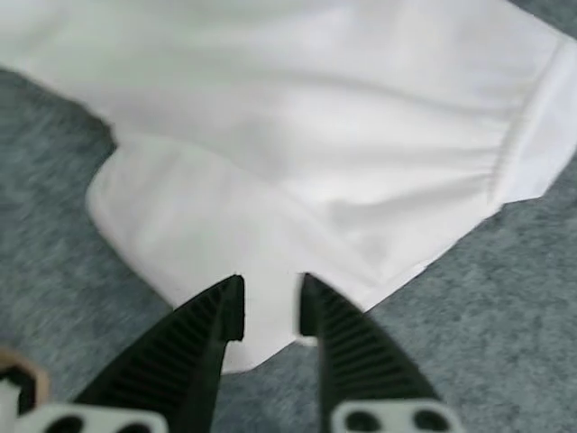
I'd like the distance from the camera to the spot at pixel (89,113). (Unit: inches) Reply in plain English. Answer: I'd say 8 inches.
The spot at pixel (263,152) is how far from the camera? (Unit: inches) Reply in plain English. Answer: 8 inches.
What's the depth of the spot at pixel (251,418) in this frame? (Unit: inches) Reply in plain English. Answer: Somewhere near 8 inches.
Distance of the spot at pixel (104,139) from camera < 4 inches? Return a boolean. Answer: false
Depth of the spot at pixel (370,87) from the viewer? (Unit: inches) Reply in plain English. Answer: It's 7 inches away.
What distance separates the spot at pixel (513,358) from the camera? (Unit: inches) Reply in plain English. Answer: Maybe 7 inches.
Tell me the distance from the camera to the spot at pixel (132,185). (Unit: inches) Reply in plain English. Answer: Maybe 8 inches.
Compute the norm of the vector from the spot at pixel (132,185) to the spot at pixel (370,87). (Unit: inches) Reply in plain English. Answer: I get 5 inches.
